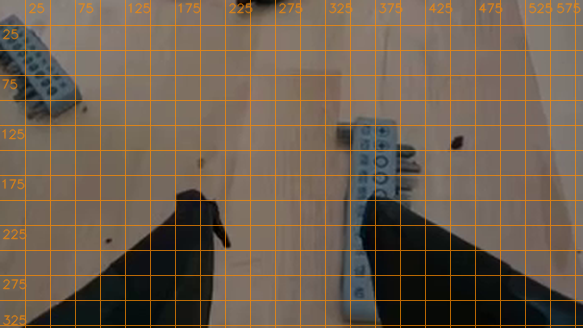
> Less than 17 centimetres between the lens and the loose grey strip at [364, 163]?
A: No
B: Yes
A
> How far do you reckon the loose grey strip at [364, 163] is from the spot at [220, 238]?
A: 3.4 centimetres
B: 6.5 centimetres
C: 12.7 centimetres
B
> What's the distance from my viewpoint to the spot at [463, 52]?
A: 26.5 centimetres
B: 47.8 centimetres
A
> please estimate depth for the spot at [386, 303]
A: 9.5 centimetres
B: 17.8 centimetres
A
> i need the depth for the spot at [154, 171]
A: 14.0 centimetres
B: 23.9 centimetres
B
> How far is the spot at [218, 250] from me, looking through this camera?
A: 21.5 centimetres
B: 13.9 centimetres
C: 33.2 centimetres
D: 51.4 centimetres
A
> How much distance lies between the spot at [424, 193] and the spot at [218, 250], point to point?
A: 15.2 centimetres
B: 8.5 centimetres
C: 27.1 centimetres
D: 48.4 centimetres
B
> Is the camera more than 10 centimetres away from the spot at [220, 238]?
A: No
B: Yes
B
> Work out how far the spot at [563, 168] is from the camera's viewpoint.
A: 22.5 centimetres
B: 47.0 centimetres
A
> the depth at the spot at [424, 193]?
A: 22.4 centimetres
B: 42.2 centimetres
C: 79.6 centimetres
A
